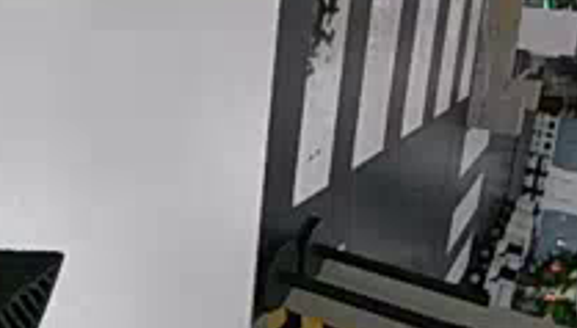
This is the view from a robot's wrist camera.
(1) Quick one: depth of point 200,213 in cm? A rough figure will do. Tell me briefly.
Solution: Roughly 68 cm from the viewpoint.
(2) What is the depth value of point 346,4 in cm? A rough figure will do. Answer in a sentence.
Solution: The depth is 285 cm.
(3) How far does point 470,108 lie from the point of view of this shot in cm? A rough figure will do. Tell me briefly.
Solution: Somewhere near 659 cm.
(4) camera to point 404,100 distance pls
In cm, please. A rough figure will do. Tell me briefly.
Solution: Somewhere near 416 cm.
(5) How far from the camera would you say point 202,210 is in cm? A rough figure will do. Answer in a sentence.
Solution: The depth is 68 cm.
